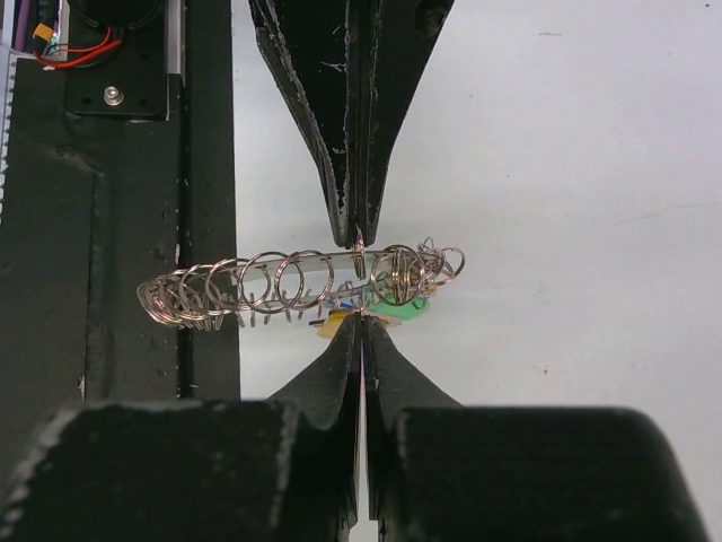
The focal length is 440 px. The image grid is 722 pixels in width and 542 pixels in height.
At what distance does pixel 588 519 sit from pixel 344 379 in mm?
63

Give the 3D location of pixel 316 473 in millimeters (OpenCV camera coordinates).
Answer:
(-6, 23, 51)

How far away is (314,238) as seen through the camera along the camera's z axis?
0.353m

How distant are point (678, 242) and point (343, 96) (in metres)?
0.426

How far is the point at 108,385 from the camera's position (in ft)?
0.989

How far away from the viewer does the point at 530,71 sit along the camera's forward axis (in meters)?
0.430

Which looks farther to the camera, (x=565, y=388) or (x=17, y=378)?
(x=565, y=388)

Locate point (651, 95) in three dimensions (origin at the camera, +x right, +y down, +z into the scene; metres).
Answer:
(0.294, -0.184, 0.449)

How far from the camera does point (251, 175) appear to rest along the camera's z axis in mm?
356

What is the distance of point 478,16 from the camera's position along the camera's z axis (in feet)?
1.425

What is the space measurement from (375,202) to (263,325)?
0.705 feet

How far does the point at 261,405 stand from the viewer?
1.35 inches

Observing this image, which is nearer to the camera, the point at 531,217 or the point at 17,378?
the point at 17,378

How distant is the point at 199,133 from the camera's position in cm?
35.9

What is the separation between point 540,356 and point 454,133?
0.208m

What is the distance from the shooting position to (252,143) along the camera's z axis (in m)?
0.363

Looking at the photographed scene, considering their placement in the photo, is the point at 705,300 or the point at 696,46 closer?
the point at 705,300

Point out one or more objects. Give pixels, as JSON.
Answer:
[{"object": "keys", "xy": [397, 312]}]
